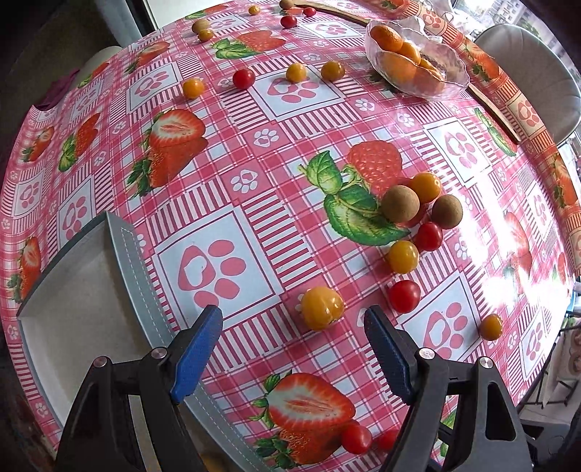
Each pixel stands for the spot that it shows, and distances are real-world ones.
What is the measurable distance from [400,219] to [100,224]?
0.20 metres

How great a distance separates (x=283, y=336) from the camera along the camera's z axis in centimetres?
13.2

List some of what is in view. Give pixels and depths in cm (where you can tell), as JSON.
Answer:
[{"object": "grey tray", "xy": [73, 291]}, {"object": "yellow tomato", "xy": [321, 308], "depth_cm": 11.6}, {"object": "pink strawberry-print tablecloth", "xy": [254, 153], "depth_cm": 15.5}]

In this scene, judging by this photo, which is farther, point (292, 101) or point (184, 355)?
point (292, 101)

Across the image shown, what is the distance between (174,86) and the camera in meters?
0.17

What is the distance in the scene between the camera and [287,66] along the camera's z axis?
0.581 ft

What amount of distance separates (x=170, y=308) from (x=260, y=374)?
0.07 m

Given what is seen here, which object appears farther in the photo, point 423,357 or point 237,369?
point 237,369

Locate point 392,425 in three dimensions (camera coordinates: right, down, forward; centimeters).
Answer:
(7.6, 13.5, 11.8)

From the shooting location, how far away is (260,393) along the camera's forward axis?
124mm

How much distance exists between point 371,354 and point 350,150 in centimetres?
14.8

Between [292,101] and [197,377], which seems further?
[292,101]

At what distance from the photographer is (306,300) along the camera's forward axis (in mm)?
121

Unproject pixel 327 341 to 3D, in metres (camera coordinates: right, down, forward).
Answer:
(0.022, 0.059, 0.132)

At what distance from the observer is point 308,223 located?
0.476 ft

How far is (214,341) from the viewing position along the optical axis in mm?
100

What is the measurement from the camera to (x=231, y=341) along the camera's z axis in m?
0.13

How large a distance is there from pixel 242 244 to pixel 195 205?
0.04 meters
